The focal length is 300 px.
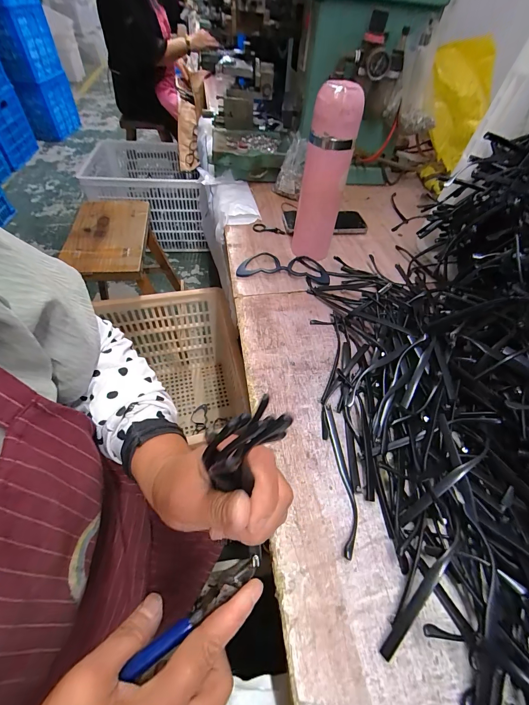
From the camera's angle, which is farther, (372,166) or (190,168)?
(190,168)

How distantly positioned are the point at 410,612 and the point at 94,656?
21.6 cm

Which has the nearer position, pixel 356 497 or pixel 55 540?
pixel 55 540

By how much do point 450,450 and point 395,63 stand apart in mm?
664

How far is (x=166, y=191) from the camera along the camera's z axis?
146.1cm

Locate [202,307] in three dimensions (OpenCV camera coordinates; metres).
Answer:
(-0.196, -0.150, 0.978)

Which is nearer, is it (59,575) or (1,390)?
(1,390)

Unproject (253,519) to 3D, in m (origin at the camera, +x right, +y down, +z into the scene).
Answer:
(-0.006, 0.090, 0.174)

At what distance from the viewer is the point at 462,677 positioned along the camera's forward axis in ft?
0.777

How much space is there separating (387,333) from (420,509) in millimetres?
204

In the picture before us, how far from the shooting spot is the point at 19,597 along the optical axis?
0.642ft

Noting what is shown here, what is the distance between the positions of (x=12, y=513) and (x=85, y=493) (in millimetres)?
60

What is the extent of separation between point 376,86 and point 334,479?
696mm

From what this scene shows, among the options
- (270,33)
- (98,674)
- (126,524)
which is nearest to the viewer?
(98,674)

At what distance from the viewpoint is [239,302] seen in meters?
0.449

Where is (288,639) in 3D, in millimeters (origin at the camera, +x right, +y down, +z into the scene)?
(19, 214, 244)

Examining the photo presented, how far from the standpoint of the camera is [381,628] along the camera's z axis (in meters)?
0.250

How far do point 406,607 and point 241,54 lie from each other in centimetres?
102.1

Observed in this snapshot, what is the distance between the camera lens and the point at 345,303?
1.519 feet

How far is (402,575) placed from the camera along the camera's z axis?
269 millimetres

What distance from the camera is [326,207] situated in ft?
1.492

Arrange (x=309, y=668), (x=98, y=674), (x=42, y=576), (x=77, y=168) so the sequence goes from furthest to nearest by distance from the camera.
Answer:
(x=77, y=168), (x=309, y=668), (x=42, y=576), (x=98, y=674)

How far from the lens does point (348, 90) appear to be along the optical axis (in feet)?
1.088
